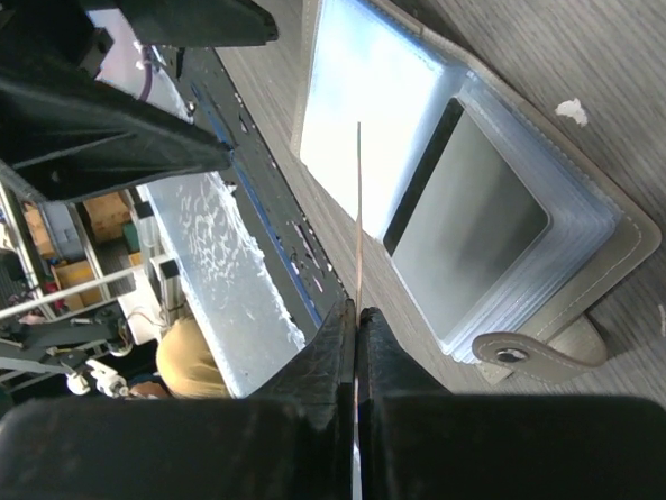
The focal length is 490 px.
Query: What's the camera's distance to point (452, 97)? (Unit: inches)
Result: 6.1 inches
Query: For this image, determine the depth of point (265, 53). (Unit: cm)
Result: 29.0 centimeters
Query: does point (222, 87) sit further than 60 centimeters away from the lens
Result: Nope
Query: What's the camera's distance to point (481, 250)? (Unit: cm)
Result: 16.3 centimeters
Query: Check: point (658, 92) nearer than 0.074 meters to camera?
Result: Nope
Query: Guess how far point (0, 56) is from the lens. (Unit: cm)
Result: 15.8 centimeters
